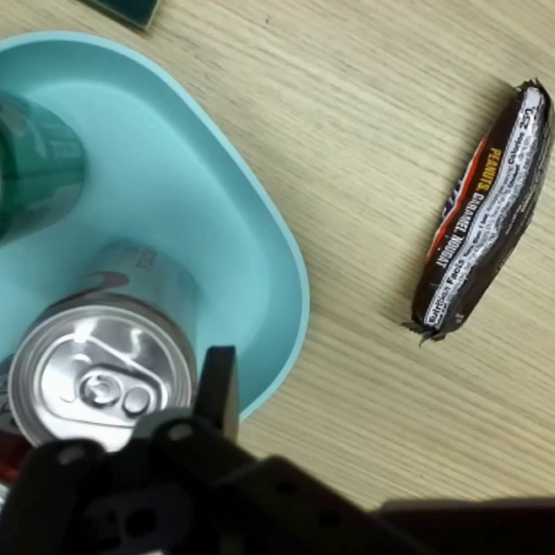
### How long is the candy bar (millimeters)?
114 mm.

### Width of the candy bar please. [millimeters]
37 mm.

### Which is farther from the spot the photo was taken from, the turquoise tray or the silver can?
The turquoise tray.

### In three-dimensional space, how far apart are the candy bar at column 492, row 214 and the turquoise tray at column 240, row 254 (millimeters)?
115 mm.

